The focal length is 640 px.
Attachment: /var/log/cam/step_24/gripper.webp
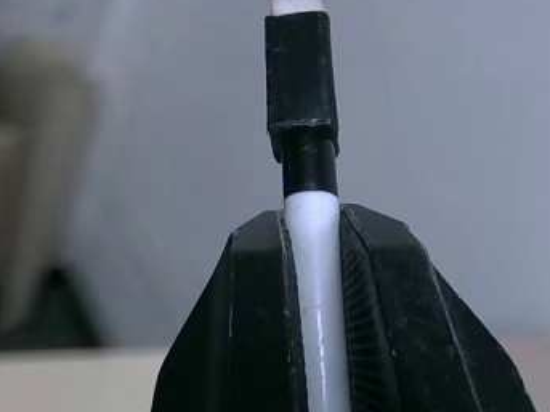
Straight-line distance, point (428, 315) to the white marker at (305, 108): 0.05m.
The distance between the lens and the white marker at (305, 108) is 0.11m.
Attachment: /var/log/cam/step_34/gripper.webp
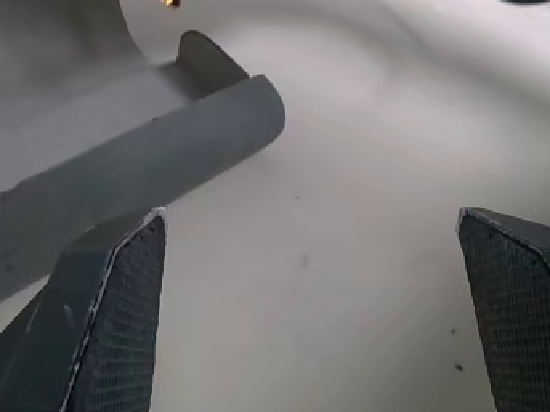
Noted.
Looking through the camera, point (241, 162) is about 0.25m away.
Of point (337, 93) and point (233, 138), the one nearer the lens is point (233, 138).
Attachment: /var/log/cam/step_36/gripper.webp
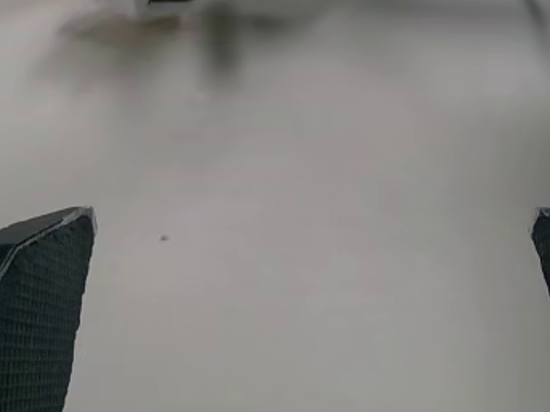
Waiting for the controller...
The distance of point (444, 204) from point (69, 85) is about 0.17m.
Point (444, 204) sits 0.23m from the camera.
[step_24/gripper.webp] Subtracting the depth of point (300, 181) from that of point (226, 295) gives -0.03m.
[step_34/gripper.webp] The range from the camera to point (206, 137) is 0.22m.
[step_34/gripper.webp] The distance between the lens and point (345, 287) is 0.22m.
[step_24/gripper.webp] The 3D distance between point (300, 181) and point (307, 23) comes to 0.03m.
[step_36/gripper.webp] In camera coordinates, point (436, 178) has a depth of 0.24m.
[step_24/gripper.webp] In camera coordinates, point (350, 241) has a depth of 0.09m.
